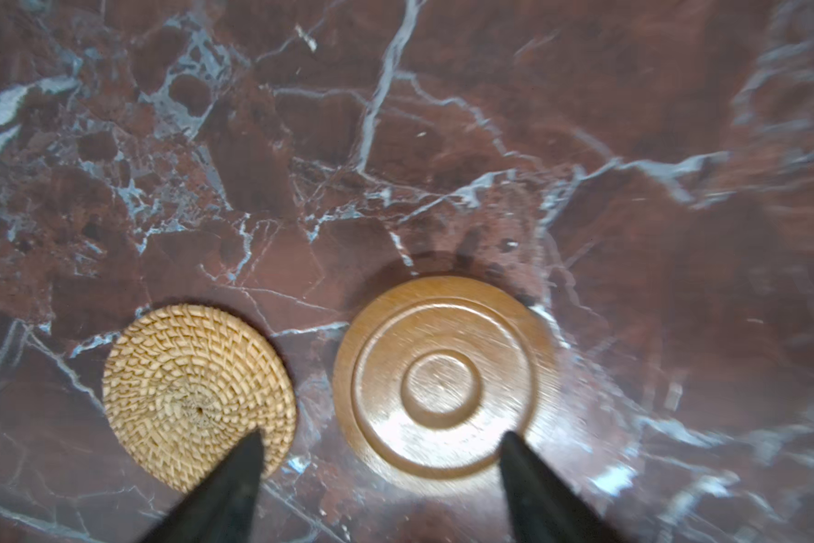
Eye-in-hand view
- For the tan woven rattan coaster located at column 199, row 395 to come late in a sideways sweep across the picture, which side should the sweep start on, right or left?
- right
- Within the frame, could more equal-width items be lined up side by side to the right of the tan woven rattan coaster located at column 199, row 395 than to its left?
- yes
